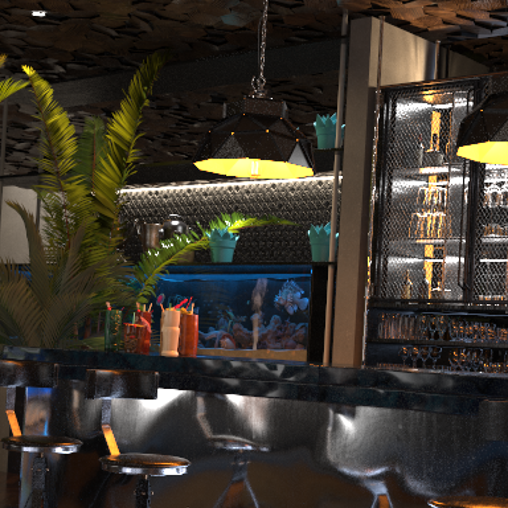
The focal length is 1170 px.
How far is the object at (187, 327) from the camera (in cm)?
555.4
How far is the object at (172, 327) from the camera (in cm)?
542.1
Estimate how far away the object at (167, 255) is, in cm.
974.5
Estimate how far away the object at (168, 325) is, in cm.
575.5
